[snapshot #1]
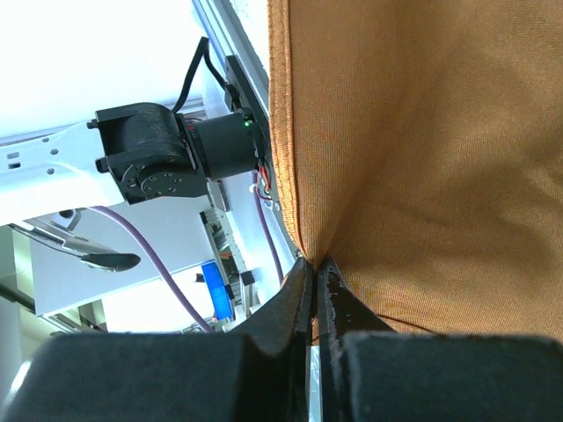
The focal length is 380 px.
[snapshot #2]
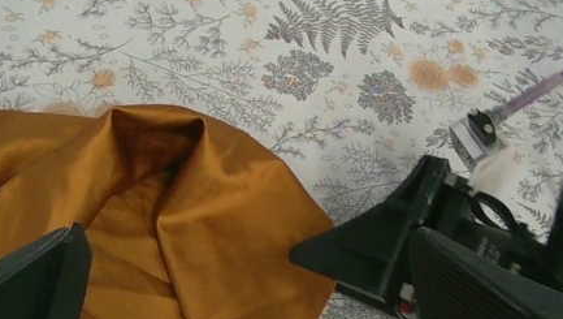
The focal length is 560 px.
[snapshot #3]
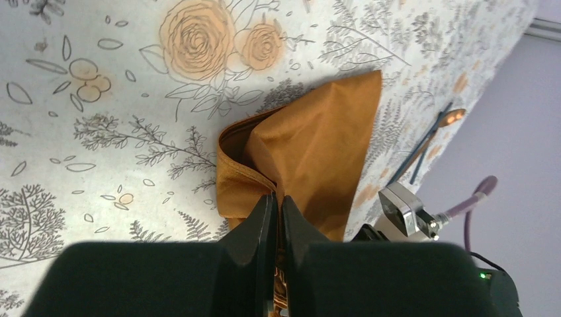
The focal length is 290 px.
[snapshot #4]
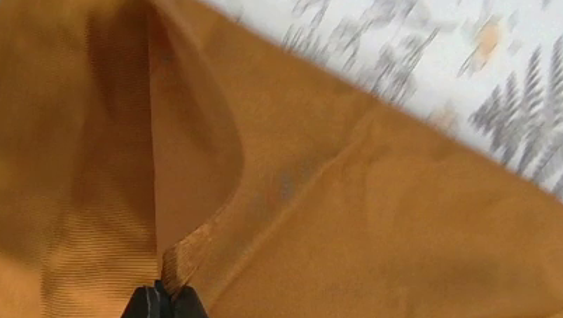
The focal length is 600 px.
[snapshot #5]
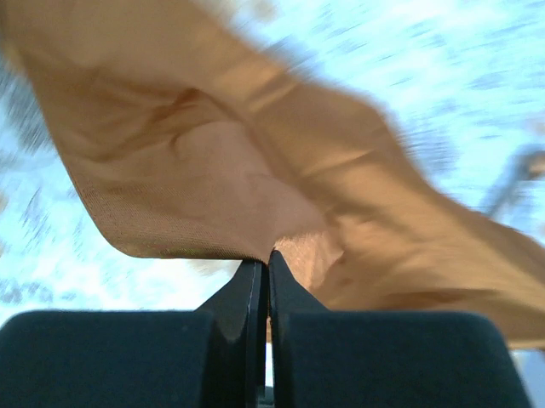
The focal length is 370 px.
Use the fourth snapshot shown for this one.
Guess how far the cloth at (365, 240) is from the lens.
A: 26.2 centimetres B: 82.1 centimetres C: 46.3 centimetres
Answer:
A
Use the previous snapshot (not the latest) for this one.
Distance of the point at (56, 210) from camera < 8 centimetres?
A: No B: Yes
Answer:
A
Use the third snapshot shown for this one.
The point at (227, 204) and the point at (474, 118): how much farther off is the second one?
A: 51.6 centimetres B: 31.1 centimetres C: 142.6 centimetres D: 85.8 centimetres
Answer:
A
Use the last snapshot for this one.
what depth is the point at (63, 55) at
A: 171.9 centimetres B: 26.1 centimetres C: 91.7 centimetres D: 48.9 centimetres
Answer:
B
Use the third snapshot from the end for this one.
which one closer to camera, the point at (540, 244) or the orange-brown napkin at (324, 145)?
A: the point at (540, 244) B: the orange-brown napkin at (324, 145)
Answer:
B
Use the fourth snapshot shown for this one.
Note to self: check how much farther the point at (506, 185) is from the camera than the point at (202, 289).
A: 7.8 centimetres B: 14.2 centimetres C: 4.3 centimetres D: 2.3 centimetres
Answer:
A
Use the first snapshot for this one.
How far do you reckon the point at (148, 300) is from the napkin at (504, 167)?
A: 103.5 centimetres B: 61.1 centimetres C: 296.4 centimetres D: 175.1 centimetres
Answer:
C
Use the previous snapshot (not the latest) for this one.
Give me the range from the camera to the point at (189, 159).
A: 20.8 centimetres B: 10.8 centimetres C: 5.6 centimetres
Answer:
A
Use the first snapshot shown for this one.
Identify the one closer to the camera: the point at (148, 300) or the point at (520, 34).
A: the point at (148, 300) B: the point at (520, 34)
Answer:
B
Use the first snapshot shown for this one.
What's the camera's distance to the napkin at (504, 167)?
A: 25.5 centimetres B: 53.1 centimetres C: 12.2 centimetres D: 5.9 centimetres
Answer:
C
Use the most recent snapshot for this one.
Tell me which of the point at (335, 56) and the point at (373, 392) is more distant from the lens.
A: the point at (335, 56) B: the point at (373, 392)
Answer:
A
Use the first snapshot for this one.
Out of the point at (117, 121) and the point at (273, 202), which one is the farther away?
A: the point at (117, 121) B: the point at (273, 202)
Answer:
B
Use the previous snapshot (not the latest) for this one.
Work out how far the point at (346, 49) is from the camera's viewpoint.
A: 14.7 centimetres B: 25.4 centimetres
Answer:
B
